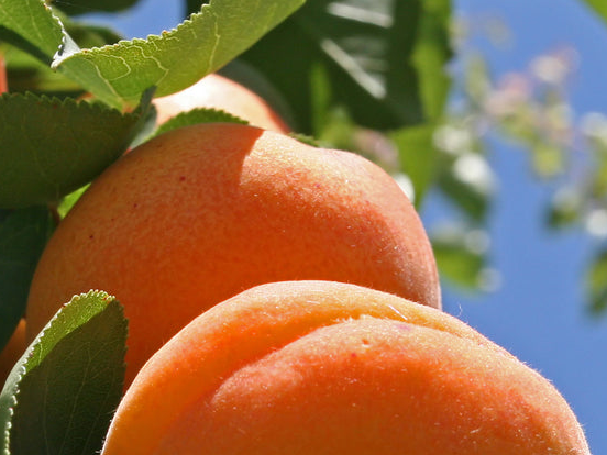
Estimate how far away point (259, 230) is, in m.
0.347
